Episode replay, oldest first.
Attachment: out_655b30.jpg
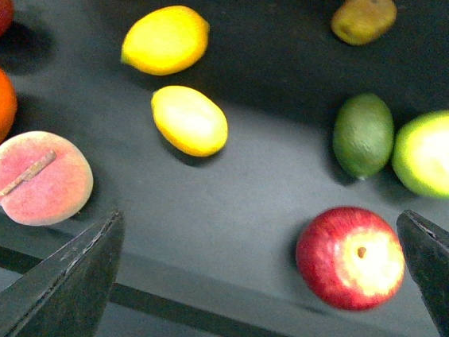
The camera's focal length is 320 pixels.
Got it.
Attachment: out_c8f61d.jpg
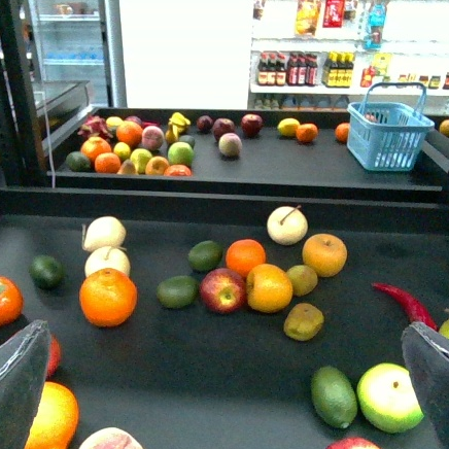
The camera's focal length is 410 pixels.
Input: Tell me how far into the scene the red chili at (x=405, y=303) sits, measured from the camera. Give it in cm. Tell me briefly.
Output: The red chili at (x=405, y=303) appears at a camera distance of 73.2 centimetres.
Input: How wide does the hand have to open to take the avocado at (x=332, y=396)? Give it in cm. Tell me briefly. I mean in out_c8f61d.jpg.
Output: The span of the avocado at (x=332, y=396) from edge to edge is 5.6 centimetres.
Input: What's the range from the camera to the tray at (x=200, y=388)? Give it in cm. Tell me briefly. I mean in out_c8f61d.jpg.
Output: Measured from the camera, the tray at (x=200, y=388) is 60.1 centimetres away.
